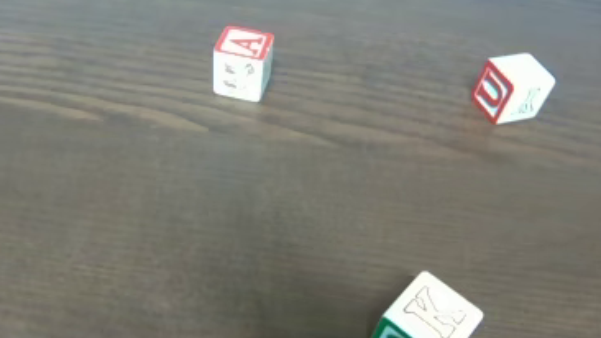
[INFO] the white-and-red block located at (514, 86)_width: 4 cm.
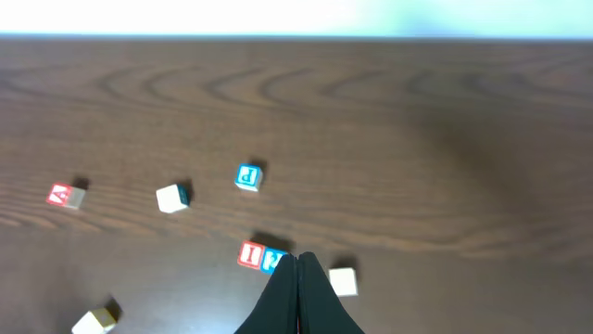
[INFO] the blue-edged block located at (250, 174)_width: 3 cm.
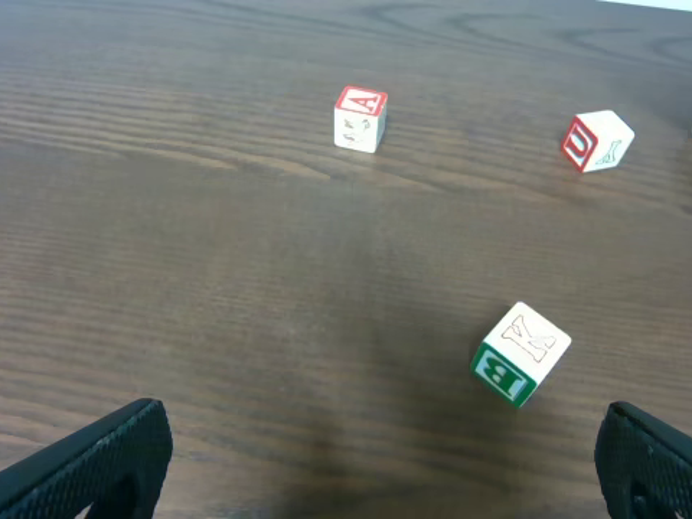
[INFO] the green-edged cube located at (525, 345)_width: 3 cm.
